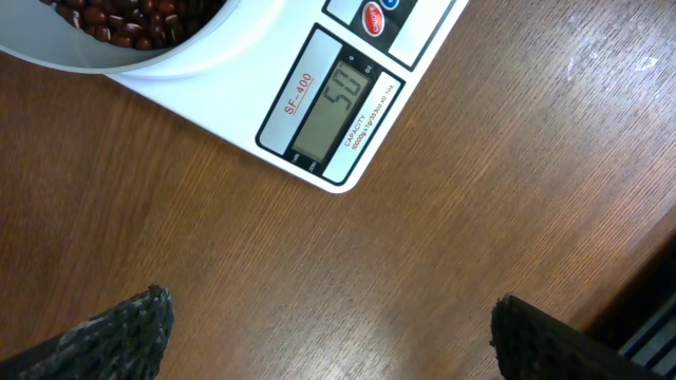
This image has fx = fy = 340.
the display measured width:
0.018 m
max dimension of the display:
0.051 m
